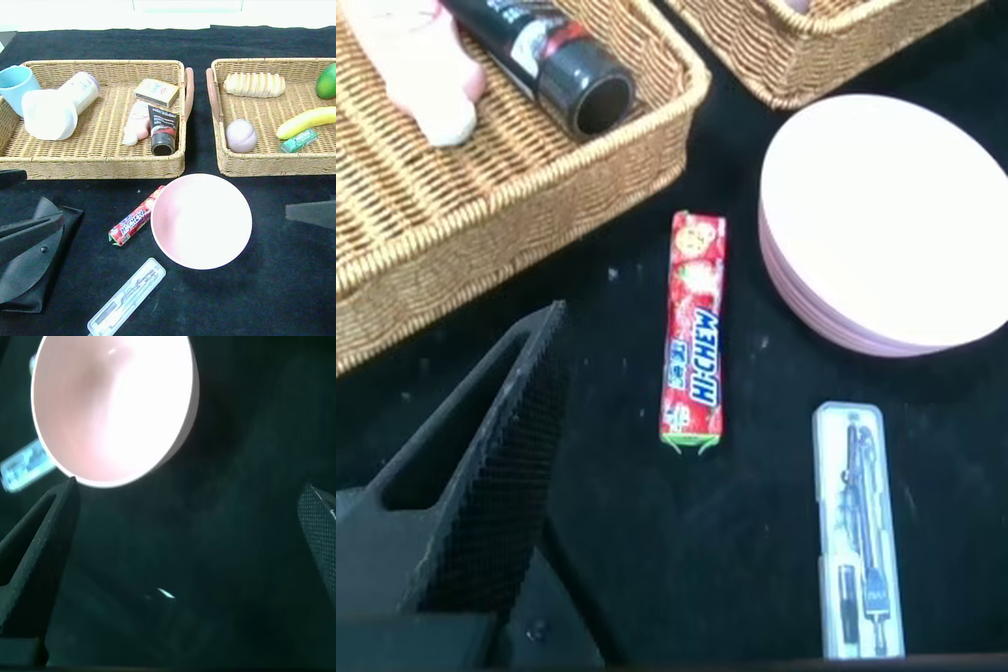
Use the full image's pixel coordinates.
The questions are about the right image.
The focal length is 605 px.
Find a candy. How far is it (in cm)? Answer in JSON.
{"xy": [691, 327], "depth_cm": 30.3}
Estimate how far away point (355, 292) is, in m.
0.23
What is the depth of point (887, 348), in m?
0.29
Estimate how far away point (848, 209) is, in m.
0.32
